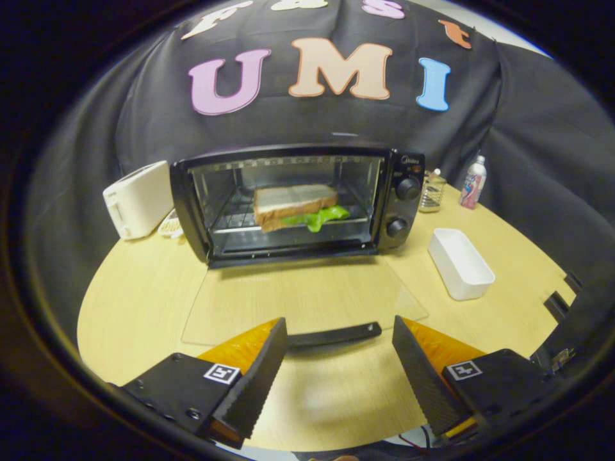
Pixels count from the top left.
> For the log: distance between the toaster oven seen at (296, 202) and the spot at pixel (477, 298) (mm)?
Estimated: 324 mm.
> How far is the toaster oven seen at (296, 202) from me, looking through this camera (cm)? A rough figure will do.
28 cm, roughly.
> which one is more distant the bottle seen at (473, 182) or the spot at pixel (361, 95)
Farther: the spot at pixel (361, 95)
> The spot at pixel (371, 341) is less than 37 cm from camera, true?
Yep.
